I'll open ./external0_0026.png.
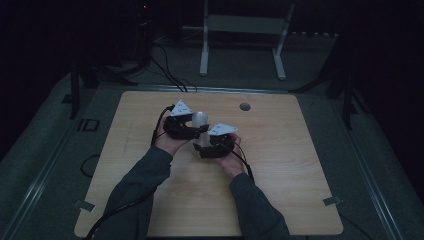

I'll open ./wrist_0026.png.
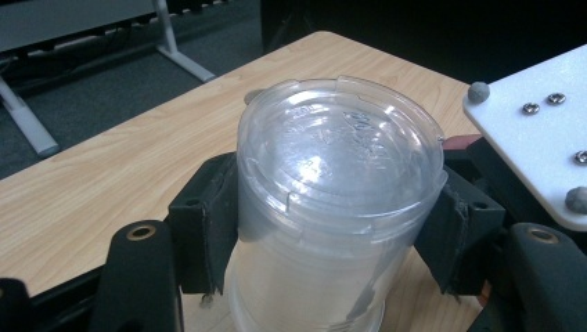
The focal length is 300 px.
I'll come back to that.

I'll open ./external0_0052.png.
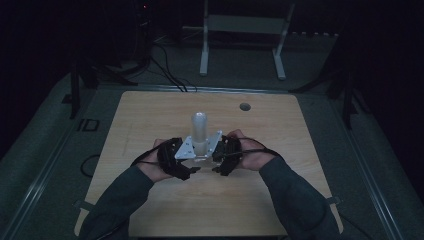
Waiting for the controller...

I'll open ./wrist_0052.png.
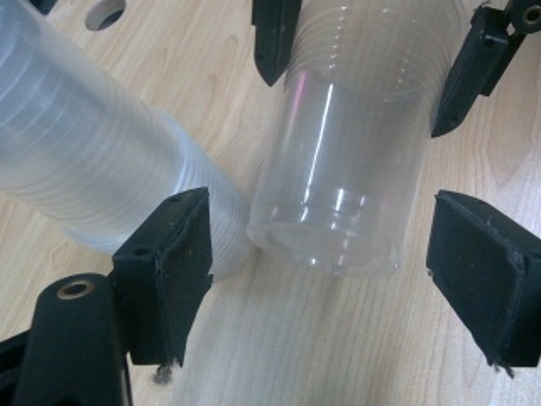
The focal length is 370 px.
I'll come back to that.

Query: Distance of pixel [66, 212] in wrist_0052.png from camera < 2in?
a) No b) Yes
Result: a
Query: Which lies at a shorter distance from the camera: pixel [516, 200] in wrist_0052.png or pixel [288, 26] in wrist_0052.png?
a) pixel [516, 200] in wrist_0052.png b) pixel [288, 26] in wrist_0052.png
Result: b
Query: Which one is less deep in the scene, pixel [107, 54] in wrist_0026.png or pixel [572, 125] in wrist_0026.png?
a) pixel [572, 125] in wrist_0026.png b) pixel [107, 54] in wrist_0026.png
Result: a
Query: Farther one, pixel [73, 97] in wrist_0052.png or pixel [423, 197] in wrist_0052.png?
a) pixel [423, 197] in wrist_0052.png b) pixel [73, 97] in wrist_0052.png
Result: a
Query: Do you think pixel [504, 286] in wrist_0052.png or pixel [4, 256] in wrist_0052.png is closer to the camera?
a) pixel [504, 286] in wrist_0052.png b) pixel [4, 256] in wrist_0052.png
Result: a
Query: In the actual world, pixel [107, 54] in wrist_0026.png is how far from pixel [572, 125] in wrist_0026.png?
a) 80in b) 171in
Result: a
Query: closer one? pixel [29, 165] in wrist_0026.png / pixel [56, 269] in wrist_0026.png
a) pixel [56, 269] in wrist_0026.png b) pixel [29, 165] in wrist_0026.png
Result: a
